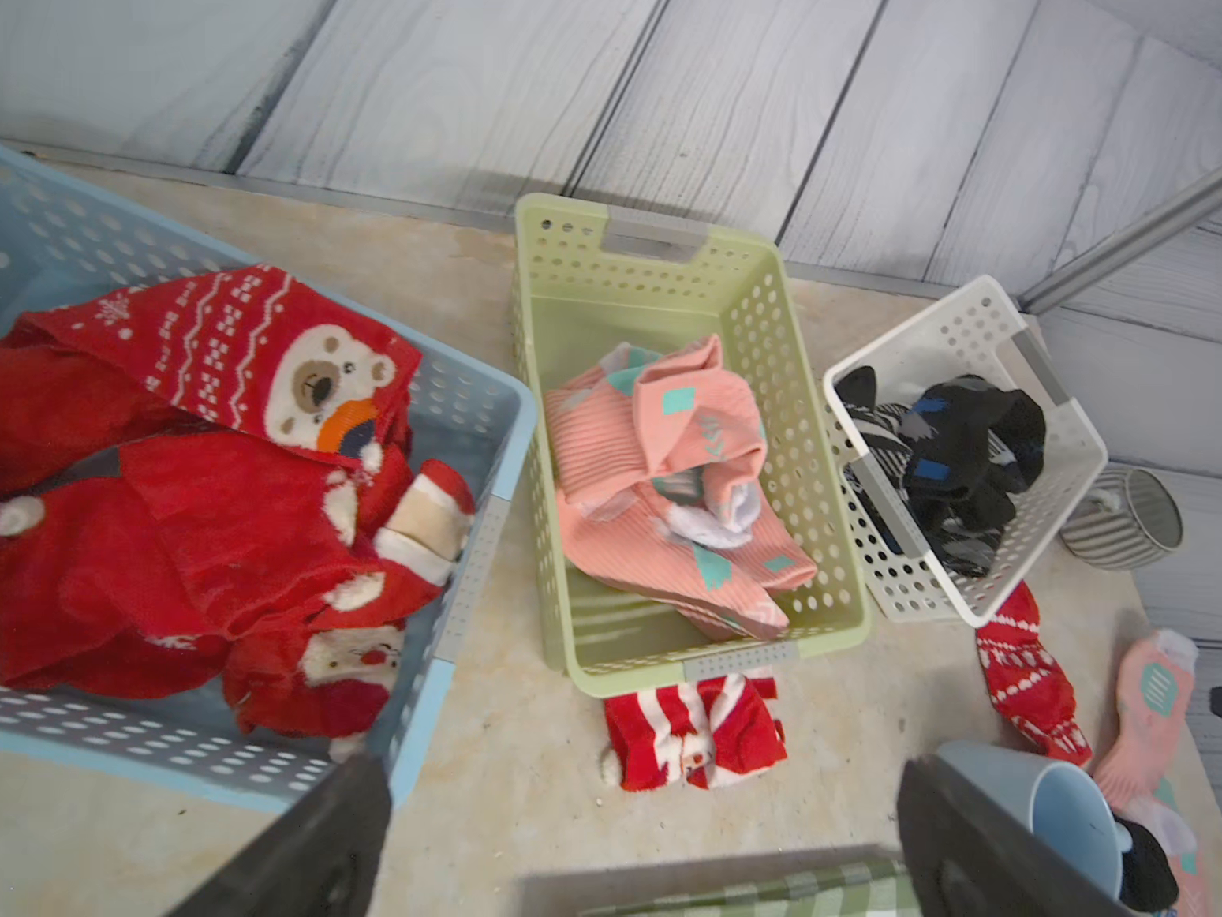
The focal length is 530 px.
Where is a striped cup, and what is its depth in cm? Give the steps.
Location: (1123, 519)
Opposite edges: (1096, 567), (1161, 482)
Span in the image = √((1161 - 1096)² + (567 - 482)²) = 107 px
True span ≈ 10.9 cm
Depth = focal length · true span / span in the image = 530 · 10.9 / 107 = 54.0 cm
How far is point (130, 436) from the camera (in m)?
0.272
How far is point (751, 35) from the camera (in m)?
0.355
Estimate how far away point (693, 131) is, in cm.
40.9
